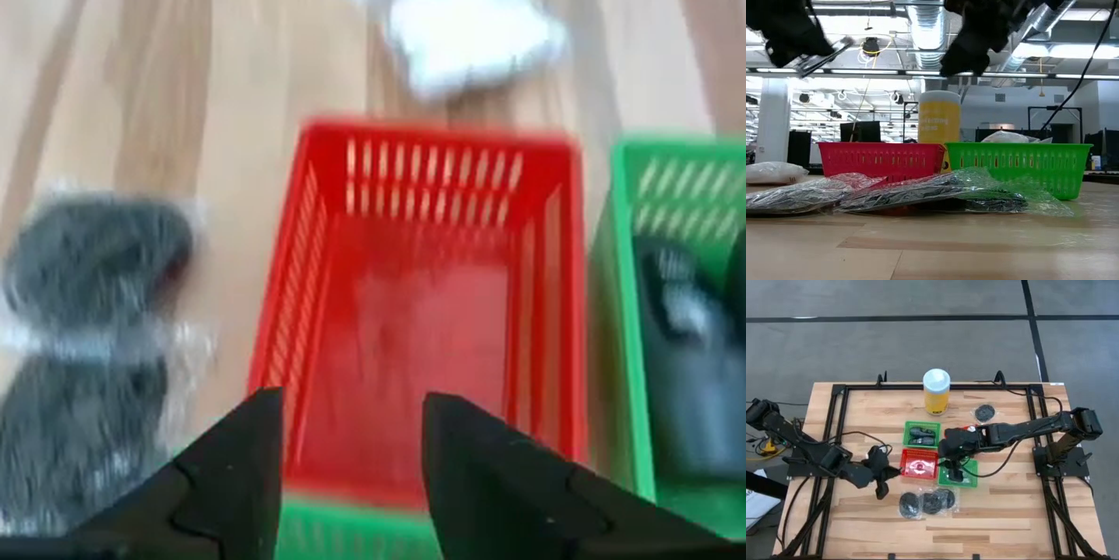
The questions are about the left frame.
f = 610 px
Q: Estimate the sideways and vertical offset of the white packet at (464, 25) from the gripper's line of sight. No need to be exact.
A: 3 inches right and 3 inches up.
